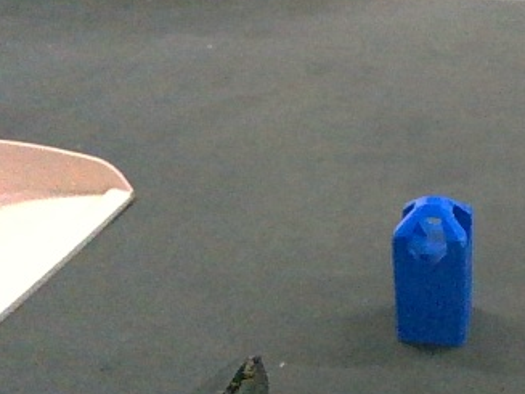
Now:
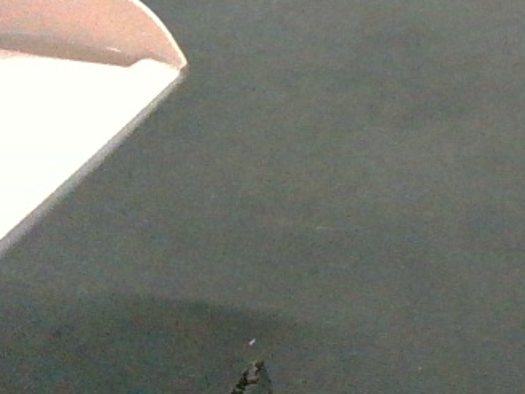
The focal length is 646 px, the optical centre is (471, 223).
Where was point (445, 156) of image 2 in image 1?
hidden
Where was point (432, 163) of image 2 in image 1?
hidden
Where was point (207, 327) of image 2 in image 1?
[241, 355]
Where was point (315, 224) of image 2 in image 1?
[336, 270]
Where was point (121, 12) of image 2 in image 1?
moved
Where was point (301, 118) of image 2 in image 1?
[319, 192]
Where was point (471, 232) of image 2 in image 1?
[480, 267]
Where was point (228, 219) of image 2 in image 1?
[257, 272]
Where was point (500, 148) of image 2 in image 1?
[502, 203]
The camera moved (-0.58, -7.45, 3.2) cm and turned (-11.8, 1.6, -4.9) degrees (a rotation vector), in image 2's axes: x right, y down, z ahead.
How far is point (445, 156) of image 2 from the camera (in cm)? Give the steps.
Same point in image 1: hidden, so can't triangulate
Depth by eye: about 53.0 cm
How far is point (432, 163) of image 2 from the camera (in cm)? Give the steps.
Same point in image 1: hidden, so can't triangulate
Depth by eye: about 52.0 cm
